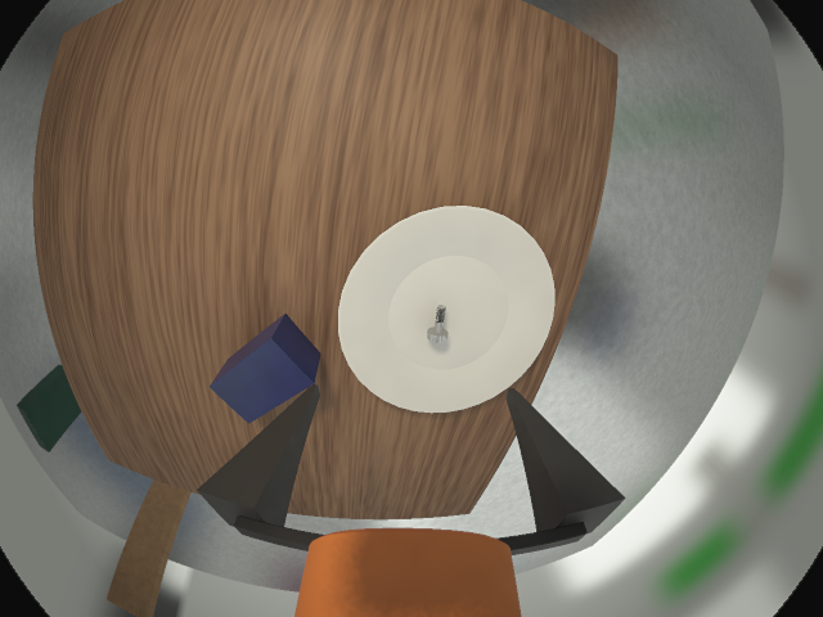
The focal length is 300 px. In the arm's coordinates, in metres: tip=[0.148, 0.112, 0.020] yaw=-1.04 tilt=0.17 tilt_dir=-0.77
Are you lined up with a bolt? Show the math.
Bolt: pixel (437, 330)
Going straight down, the gripper lands at: (394, 315)
Offset right in the image ≈ 0.037 m
Offset up in the image ≈ -0.011 m
Image right, in the arm's axes = (cos(yaw), sin(yaw)) = (cos(-1.04), sin(-1.04)) = (0.506, -0.862)
Image up, in the arm's axes = (-sin(yaw), cos(yaw)) = (0.862, 0.506)
Move = offset right × image right + offset up × image up = 0.037 × (0.506, -0.862) + (-0.011) × (0.862, 0.506) = (0.009, -0.037) m
Goal = tip + move = (0.148, 0.112) + (0.009, -0.037) = (0.157, 0.075) m
Length of the move = √(0.009² + (-0.037)²) = 0.038 m
Lined up (within 0.02 m)? 0.038 ≥ 0.02, so no
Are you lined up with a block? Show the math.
Block: pixel (268, 370)
Going straight down, the gripper lands at: (394, 315)
Offset right in the image ≈ -0.108 m
Offset up in the image ≈ -0.024 m
Image right, in the arm's axes = (cos(yaw), sin(yaw)) = (cos(-1.04), sin(-1.04)) = (0.506, -0.862)
Image up, in the arm's axes = (-sin(yaw), cos(yaw)) = (0.862, 0.506)
Move = offset right × image right + offset up × image up = -0.108 × (0.506, -0.862) + (-0.024) × (0.862, 0.506) = (-0.075, 0.081) m
Goal = tip + move = (0.148, 0.112) + (-0.075, 0.081) = (0.073, 0.193) m
Length of the move = √((-0.075)² + 0.081²) = 0.110 m
Lined up (within 0.02 m)? 0.110 ≥ 0.02, so no
